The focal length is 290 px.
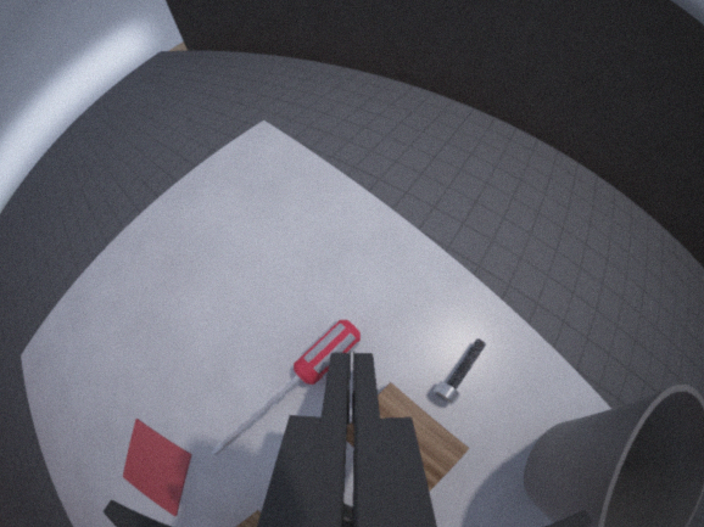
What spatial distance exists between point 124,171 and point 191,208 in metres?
0.17

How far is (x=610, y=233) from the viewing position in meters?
0.20

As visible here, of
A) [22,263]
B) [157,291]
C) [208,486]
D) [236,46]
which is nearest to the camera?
[208,486]

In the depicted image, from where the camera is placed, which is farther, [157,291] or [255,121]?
[255,121]

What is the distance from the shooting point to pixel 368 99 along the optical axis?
11.56 inches

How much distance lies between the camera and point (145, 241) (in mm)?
232

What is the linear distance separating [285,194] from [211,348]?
5.39 inches

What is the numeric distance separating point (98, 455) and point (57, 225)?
0.33m

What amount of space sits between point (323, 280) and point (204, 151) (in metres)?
0.21

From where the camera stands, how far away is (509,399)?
0.15m

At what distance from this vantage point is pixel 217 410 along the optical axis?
0.537 feet

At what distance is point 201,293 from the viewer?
0.20 metres

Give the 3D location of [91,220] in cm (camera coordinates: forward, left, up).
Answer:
(26.0, 32.2, 5.3)

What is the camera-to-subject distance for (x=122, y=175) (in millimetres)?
289

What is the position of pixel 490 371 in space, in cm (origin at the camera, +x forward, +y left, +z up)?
(16.2, -8.7, -6.8)

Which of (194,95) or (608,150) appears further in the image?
(194,95)

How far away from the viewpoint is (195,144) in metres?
0.29
